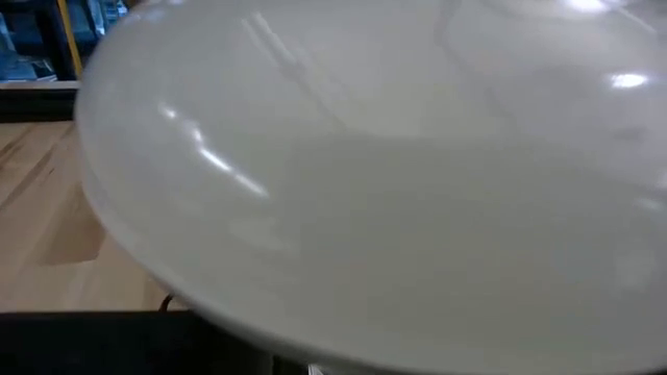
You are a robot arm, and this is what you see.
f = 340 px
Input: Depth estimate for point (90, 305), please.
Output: 20.3 cm
